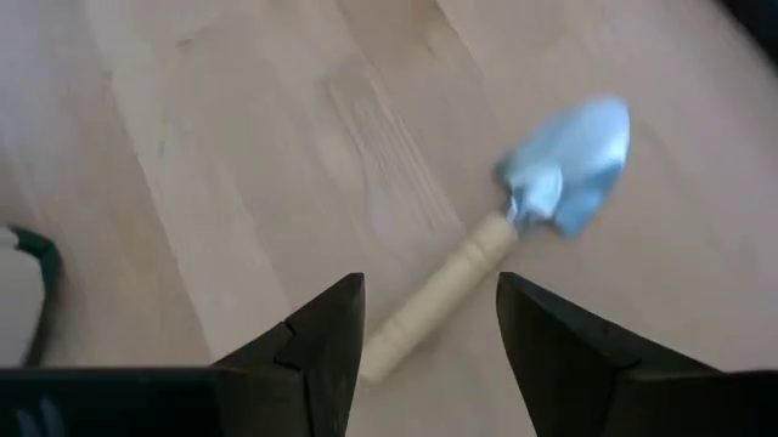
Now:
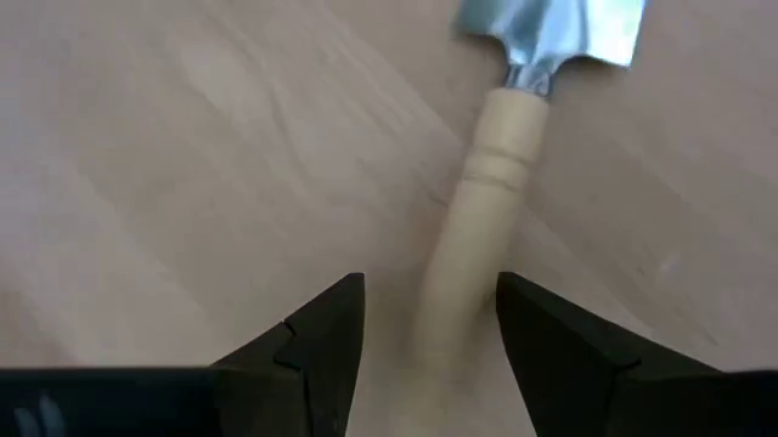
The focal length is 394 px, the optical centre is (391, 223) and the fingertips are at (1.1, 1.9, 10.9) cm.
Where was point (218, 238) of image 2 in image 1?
[305, 252]
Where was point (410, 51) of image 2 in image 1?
[454, 174]
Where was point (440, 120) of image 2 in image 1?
[457, 217]
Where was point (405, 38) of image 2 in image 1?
[454, 166]
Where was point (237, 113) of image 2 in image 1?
[341, 182]
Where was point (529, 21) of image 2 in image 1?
[526, 184]
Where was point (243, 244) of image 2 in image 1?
[319, 260]
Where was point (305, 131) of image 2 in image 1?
[378, 204]
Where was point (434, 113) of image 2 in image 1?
[455, 212]
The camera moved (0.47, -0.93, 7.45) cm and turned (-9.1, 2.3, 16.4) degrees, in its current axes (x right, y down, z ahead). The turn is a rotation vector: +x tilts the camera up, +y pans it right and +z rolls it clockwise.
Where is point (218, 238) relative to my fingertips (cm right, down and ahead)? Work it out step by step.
In image 1: (305, 252)
Lens distortion: small
Without the rotation = (305, 252) rotated by (9.1, -2.3, -16.4) degrees = (292, 216)
Disparity in x = 292 - 218 = 74 px
Pixels from centre = 292 - 391 = -99 px
Depth = (focal length * move right - pixels from centre * move ahead) / disparity = (394 * 0.47 - (-99) * 7.45) / 74 = (185.18 - (-737.55)) / 74 = 922.73 / 74 = 12.5 cm
Right of the camera = (x - centre x) * depth / focal length = (218 - 391) * 12.5 / 394 = -5.5 cm
Down from the camera = (y - centre y) * depth / focal length = (238 - 223) * 12.5 / 394 = 0.5 cm
From the fingertips = (right, down, depth) - fingertips = (-5.5, 0.5, 12.5) - (1.1, 1.9, 10.9) = (-6.6, -1.4, 1.6) cm
Between the fingers? no
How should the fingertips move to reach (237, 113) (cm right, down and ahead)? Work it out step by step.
In image 1: (341, 182)
Lens distortion: small
Without the rotation = (341, 182) rotated by (9.1, -2.3, -16.4) degrees = (304, 136)
Disparity in x = 304 - 237 = 67 px
Pixels from centre = 304 - 391 = -87 px
Depth = (focal length * move right - pixels from centre * move ahead) / disparity = (394 * 0.47 - (-87) * 7.45) / 67 = (185.18 - (-648.15)) / 67 = 833.33 / 67 = 12.4 cm
Right of the camera = (x - centre x) * depth / focal length = (237 - 391) * 12.4 / 394 = -4.8 cm
Down from the camera = (y - centre y) * depth / focal length = (113 - 223) * 12.4 / 394 = -3.5 cm
From the fingertips = (right, down, depth) - fingertips = (-4.8, -3.5, 12.4) - (1.1, 1.9, 10.9) = (-5.9, -5.4, 1.5) cm
Between the fingers? no
